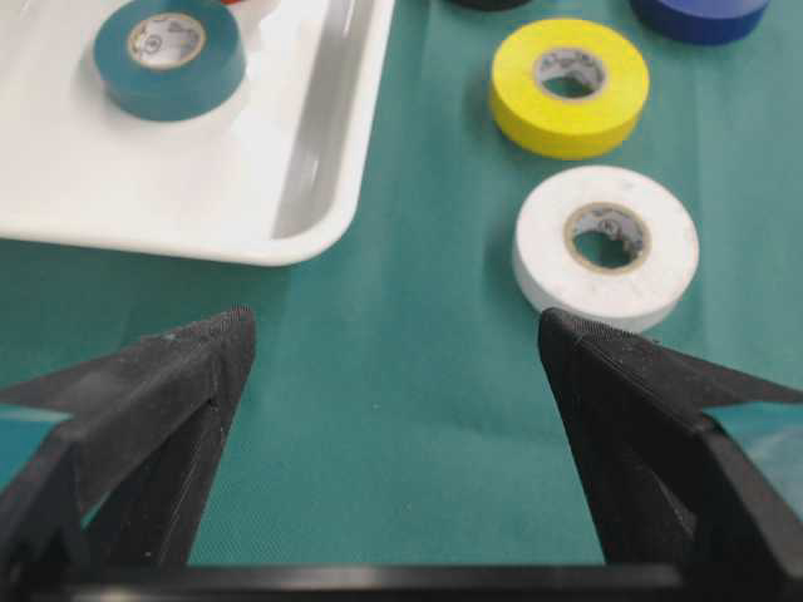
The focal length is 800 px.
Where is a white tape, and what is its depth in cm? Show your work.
Location: (615, 201)
Edges: (516, 225), (696, 265)
Apparent size = √((696 - 516)² + (265 - 225)²) = 184 px
Real size ≈ 7.7 cm
Depth = focal length · real size / apparent size = 800 · 7.7 / 184 = 33.5 cm
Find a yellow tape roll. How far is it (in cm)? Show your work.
Location: (556, 126)
Edges: (492, 89), (648, 89)
Apparent size = 648 - 492 = 156 px
Real size ≈ 7.4 cm
Depth = focal length · real size / apparent size = 800 · 7.4 / 156 = 37.9 cm
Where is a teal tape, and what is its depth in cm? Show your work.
Location: (168, 55)
Edges: (95, 60), (244, 60)
Apparent size = 244 - 95 = 149 px
Real size ≈ 7.2 cm
Depth = focal length · real size / apparent size = 800 · 7.2 / 149 = 38.7 cm
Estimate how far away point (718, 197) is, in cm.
37.6
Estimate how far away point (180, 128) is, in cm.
39.4
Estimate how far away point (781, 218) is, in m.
0.37
